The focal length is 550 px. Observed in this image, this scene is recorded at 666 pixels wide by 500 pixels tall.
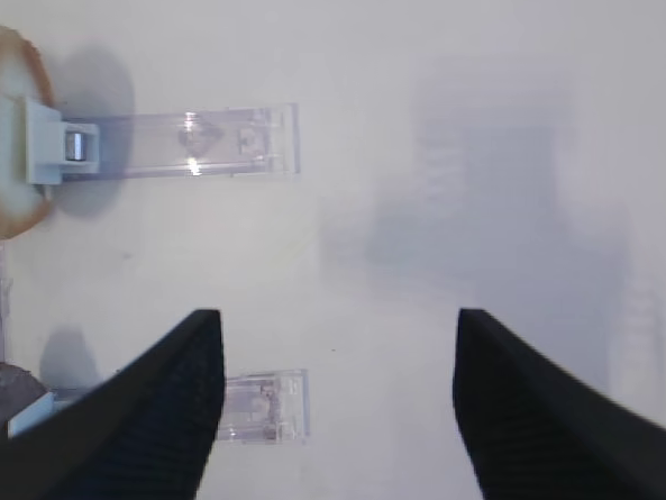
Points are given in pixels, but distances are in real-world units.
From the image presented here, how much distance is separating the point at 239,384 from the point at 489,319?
0.224m

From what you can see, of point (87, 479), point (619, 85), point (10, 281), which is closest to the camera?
point (87, 479)

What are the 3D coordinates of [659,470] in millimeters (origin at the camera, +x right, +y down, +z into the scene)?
(36, 24, 62)

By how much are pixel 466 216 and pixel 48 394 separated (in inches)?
9.66

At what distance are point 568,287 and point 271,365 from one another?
0.170 meters

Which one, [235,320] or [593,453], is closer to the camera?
[593,453]

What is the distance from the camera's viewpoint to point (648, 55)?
0.931 ft

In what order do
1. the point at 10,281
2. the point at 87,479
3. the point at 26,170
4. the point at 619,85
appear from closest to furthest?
the point at 87,479 < the point at 26,170 < the point at 619,85 < the point at 10,281

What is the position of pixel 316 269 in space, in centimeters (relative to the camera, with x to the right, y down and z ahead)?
(-0.9, 1.1, 30.3)

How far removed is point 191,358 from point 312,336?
0.693 feet

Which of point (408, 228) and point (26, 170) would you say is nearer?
point (26, 170)

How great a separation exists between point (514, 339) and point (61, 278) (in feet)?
0.905

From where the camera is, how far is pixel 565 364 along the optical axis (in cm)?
30.5

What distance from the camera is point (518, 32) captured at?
0.934ft

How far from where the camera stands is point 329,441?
1.031 feet

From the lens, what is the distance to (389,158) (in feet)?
0.967

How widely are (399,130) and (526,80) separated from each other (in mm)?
71

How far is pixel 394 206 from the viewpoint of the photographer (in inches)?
11.72

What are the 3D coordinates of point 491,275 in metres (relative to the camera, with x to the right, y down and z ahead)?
(0.087, 0.014, 0.301)

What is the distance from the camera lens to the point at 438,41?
0.287 m

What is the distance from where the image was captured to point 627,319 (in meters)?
0.301

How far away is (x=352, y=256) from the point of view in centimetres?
30.2

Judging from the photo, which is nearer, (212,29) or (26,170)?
(26,170)
